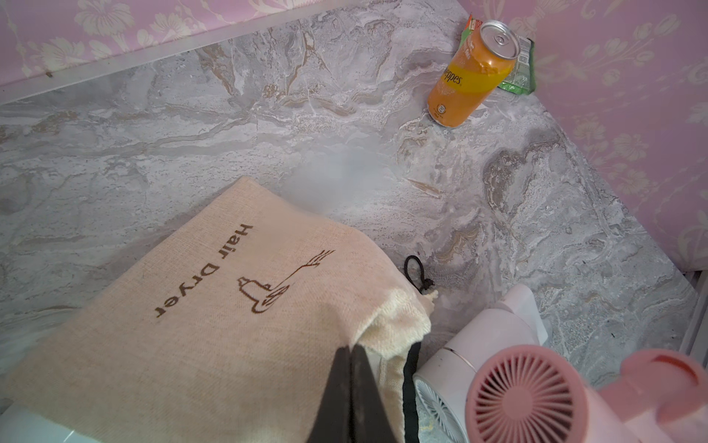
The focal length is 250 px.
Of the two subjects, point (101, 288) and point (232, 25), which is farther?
point (232, 25)

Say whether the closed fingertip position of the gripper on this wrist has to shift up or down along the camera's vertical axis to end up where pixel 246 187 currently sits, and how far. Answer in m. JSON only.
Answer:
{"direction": "up", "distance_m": 0.081}

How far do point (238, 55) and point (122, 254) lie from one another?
26.2 centimetres

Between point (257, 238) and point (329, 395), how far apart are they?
0.601 ft

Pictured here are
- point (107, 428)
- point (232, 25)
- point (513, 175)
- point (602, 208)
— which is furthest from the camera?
point (602, 208)

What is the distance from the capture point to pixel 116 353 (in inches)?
7.10

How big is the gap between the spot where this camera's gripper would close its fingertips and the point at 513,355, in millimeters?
105

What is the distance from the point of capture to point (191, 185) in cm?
26.8

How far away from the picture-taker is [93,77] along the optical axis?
0.277m

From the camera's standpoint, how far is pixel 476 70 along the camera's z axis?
29.0 cm

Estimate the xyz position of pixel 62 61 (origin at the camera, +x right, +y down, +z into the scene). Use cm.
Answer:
(-32.3, -16.4, 27.8)

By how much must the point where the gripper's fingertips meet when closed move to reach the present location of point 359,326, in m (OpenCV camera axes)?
(0.003, -0.011, 0.000)

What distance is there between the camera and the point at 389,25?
0.419m

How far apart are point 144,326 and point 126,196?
0.133 metres

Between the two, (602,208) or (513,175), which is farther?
(602,208)

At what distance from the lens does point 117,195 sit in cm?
24.8

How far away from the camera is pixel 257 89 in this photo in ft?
1.056

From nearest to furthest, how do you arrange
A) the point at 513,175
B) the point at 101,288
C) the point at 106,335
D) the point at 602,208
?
1. the point at 106,335
2. the point at 101,288
3. the point at 513,175
4. the point at 602,208

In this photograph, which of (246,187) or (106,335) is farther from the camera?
(246,187)

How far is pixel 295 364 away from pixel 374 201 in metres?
0.226

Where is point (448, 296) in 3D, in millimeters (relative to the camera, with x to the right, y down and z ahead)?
(119, 90, 303)

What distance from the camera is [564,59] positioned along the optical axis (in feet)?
1.508

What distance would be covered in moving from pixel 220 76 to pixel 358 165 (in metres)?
0.203

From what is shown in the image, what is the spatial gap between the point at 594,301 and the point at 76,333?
1.924ft

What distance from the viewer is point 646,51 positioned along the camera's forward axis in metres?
0.384

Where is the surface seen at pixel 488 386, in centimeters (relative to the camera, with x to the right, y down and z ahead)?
(7.8, 9.0, 14.1)

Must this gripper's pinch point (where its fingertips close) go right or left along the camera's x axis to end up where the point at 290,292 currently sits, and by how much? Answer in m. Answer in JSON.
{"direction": "left", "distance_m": 0.037}
